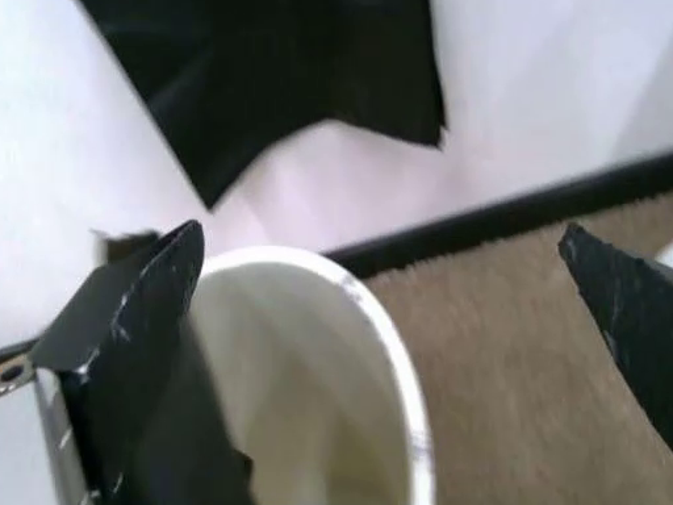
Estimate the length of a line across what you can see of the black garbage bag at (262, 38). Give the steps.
Physical size ≈ 26.4 cm
Edge pixels: (118, 58), (428, 17)
Size in the image = √((428 - 118)² + (58 - 17)²) = 313 px
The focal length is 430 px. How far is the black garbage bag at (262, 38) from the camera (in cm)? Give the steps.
Depth = focal length × physical size / size in the image = 430 × 26.4 / 313 = 36.3 cm
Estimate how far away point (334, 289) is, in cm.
28.2
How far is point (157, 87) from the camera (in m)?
0.390
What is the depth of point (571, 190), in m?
0.543
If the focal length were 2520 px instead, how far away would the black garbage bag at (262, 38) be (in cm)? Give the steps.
Depth = focal length × physical size / size in the image = 2520 × 26.4 / 313 = 212.5 cm
